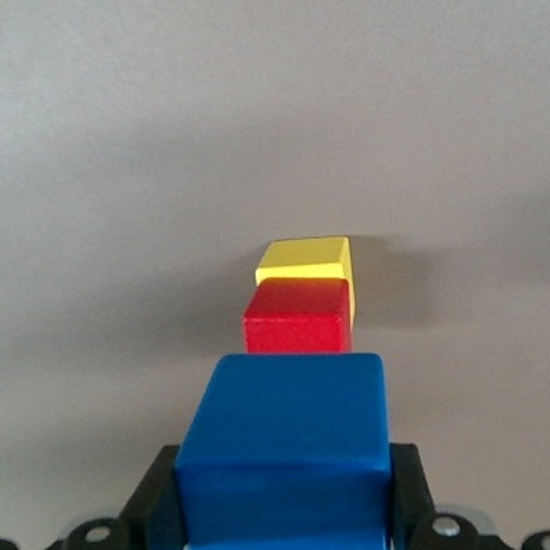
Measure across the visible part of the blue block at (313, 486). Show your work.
Physical size ≈ 4.7 cm
Opposite edges: (178, 486), (388, 486)
Apparent size = 388 - 178 = 210 px
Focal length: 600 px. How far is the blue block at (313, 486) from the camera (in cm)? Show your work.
Distance from the camera = focal length · physical size / apparent size = 600 · 4.7 / 210 = 13.4 cm
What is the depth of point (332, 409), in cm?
15.1
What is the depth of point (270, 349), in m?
0.30
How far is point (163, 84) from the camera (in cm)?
35.5
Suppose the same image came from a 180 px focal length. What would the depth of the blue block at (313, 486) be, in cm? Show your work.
Distance from the camera = focal length · physical size / apparent size = 180 · 4.7 / 210 = 4.0 cm
